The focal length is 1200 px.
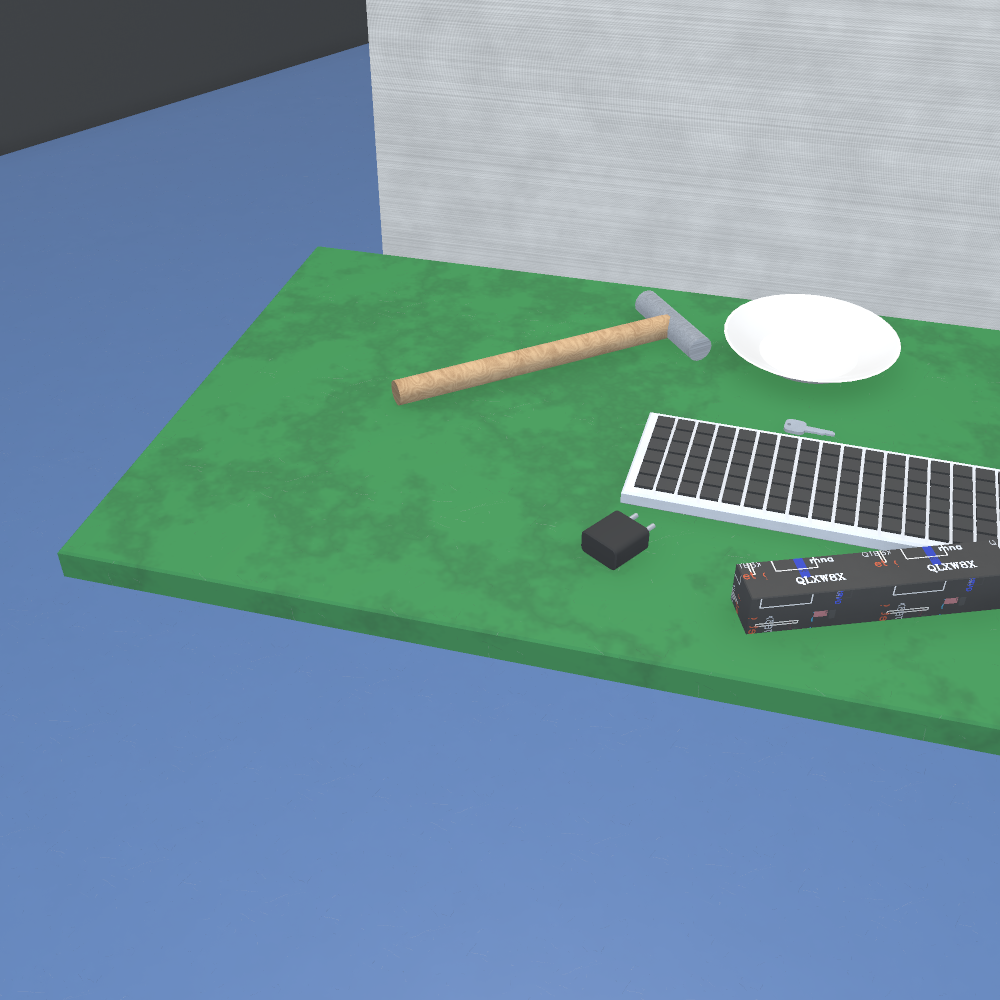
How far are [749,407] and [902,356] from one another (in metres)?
0.198

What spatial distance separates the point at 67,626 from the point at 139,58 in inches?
92.84

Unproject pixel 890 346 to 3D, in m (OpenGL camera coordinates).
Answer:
(0.397, 0.156, -1.216)

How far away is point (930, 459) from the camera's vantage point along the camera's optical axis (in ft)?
3.525

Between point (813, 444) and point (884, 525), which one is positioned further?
point (813, 444)

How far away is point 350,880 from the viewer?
5.181 ft

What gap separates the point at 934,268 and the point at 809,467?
593 millimetres

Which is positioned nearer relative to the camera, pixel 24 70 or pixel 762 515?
pixel 762 515

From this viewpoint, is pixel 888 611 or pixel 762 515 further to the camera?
pixel 762 515

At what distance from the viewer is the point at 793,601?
0.904 meters

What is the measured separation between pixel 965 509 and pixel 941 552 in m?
0.096

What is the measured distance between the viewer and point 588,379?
3.954 feet

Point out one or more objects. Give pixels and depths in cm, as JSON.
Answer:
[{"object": "keyboard", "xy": [811, 486], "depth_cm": 103.8}, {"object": "box", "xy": [867, 586], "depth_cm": 90.7}]

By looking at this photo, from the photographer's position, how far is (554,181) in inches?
62.01

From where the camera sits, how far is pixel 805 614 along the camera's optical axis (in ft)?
3.000

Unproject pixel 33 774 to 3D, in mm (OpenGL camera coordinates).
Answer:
(-670, -394, -1717)

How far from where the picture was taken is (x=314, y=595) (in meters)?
0.955

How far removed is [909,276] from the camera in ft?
5.014
